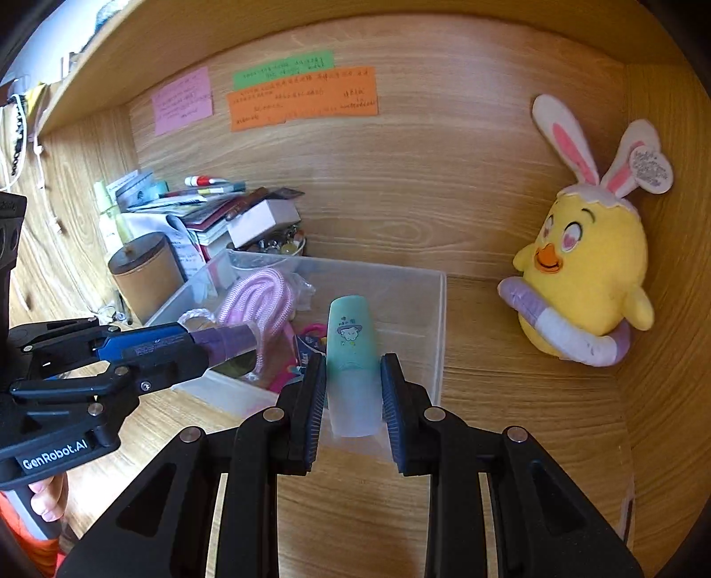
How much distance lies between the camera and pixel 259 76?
0.257 metres

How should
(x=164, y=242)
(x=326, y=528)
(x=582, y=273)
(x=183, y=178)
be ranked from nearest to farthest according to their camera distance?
1. (x=326, y=528)
2. (x=582, y=273)
3. (x=164, y=242)
4. (x=183, y=178)

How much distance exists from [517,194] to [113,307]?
644 mm

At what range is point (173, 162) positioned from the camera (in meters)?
0.366

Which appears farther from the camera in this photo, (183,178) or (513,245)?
(183,178)

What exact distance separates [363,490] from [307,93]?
0.407m

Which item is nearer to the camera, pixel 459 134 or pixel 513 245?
pixel 459 134

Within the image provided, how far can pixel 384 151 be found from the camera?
293 millimetres

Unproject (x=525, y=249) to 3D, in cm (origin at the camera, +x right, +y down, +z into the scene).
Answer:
(22.3, -5.9, 29.4)

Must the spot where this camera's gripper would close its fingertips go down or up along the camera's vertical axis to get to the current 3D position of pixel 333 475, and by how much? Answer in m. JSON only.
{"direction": "down", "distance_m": 0.101}

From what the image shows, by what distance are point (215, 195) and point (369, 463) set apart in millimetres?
327

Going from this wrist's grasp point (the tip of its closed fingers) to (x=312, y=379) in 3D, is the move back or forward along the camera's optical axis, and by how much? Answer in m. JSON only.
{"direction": "back", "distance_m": 0.031}

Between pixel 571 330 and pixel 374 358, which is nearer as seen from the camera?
pixel 374 358

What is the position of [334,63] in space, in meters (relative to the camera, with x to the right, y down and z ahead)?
(-0.018, -0.269, 0.234)

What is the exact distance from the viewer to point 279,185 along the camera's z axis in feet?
1.165

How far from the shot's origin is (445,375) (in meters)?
0.243

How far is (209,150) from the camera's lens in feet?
1.125

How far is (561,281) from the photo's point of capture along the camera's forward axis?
18.7 cm

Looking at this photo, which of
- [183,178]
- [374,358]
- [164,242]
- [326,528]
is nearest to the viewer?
[374,358]

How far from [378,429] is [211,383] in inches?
5.23

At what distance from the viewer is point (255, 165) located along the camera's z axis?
1.130ft

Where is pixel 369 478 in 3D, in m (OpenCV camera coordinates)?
(0.015, 0.137, 0.174)

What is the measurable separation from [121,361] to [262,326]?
0.166 metres

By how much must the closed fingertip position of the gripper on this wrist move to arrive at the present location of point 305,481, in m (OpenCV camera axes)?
(-0.036, 0.106, 0.044)

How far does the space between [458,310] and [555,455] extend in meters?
0.202

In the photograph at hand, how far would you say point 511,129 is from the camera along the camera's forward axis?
22.7cm

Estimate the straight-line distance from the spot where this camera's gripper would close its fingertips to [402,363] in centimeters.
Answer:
14.2
